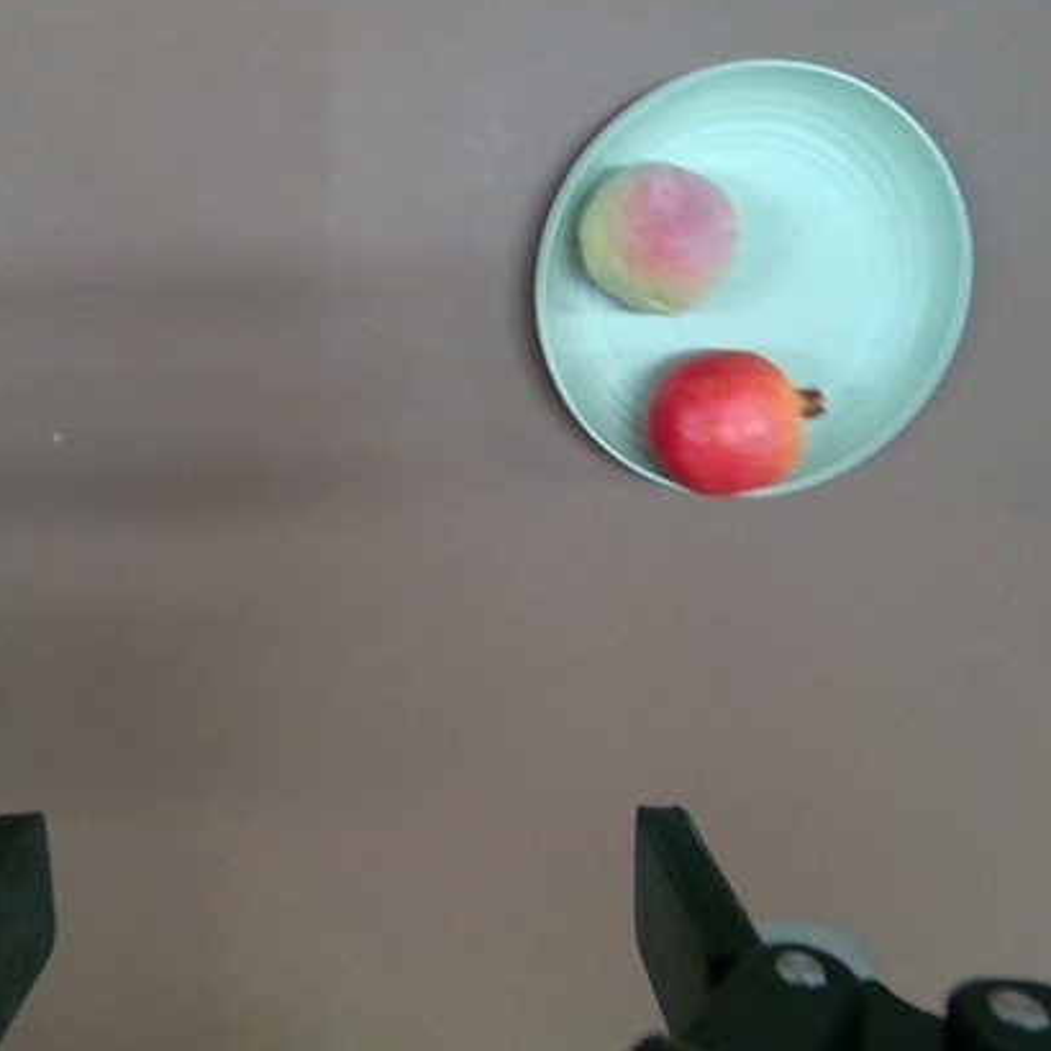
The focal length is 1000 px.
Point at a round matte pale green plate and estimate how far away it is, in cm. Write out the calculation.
Position in the image: (849, 280)
Edges: (537, 276), (970, 276)
Span in pixels = 970 − 537 = 433 px
Actual span ≈ 22.3 cm
Depth = focal length × actual span / span in pixels = 1000 × 22.3 / 433 = 51.5 cm
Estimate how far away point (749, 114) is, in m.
0.51
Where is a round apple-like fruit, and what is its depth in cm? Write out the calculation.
Position in the image: (654, 224)
Edges: (580, 238), (734, 238)
Span in pixels = 734 − 580 = 154 px
Actual span ≈ 7.2 cm
Depth = focal length × actual span / span in pixels = 1000 × 7.2 / 154 = 46.8 cm
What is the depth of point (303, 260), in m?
0.54
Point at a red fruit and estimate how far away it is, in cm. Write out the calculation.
Position in the image: (724, 411)
Edges: (656, 387), (796, 457)
Span in pixels = √((796 − 656)² + (457 − 387)²) = 157 px
Actual span ≈ 7.7 cm
Depth = focal length × actual span / span in pixels = 1000 × 7.7 / 157 = 49.0 cm
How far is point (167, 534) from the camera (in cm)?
57.6
